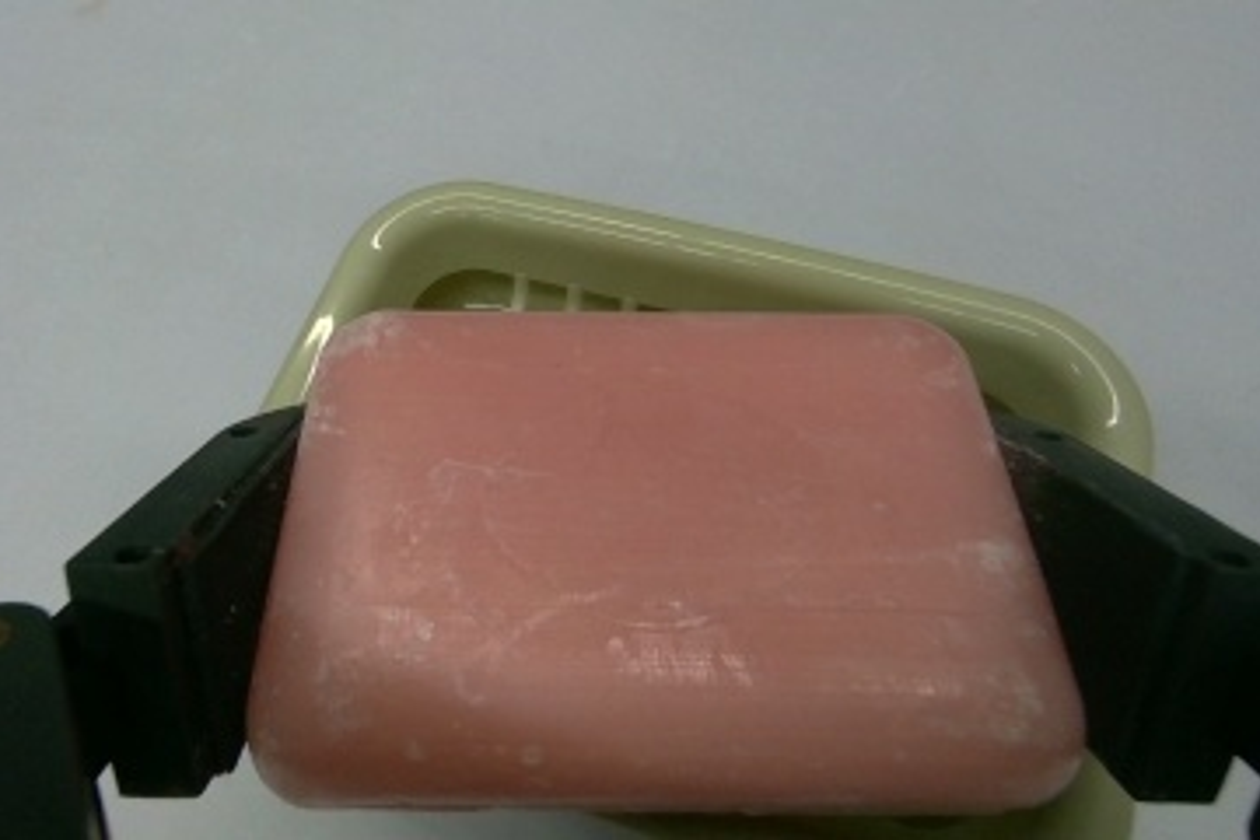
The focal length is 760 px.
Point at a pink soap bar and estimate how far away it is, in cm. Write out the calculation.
Location: (659, 586)
Endpoints: (279, 559), (1035, 565)
Apparent span = √((1035 - 279)² + (565 - 559)²) = 756 px
Actual span ≈ 7.2 cm
Distance = focal length × actual span / apparent span = 760 × 7.2 / 756 = 7.2 cm
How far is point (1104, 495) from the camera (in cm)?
7.1
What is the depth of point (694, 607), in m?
0.067
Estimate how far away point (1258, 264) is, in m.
0.145
